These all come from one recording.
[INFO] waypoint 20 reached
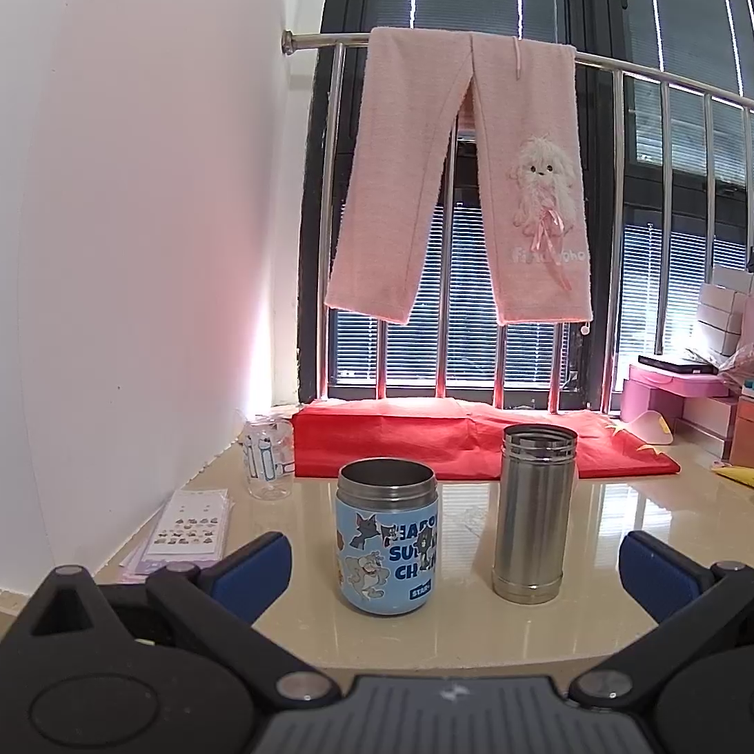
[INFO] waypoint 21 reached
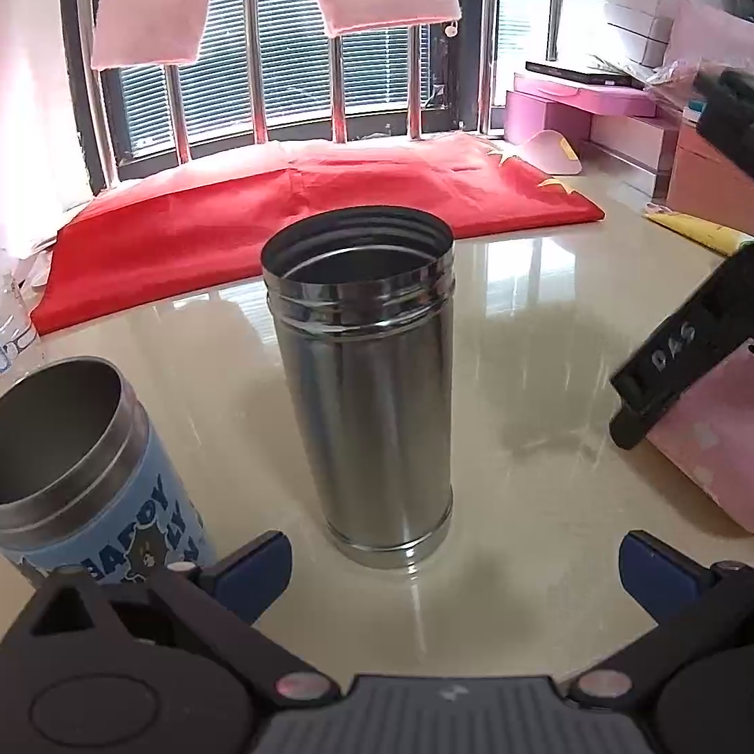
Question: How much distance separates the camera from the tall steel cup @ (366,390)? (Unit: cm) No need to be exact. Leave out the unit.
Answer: 16

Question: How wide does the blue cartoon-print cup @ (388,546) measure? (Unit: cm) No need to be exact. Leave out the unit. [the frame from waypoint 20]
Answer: 8

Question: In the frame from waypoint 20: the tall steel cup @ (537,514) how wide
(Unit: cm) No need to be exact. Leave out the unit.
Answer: 6

